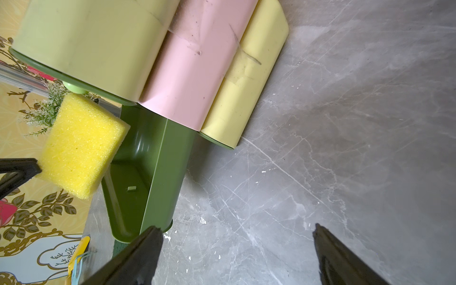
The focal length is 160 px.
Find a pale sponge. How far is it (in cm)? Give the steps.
Pixel: (87, 134)
Endpoints: (60, 186), (100, 106)
Size in the image = sqrt((100 - 60)**2 + (186 - 106)**2) = 89 px
Real size ~ 10.1 cm
Depth = focal length * real size / size in the image = 160 * 10.1 / 89 = 18.2 cm
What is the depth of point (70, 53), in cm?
10.2
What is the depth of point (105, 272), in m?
0.06
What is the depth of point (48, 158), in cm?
18.8
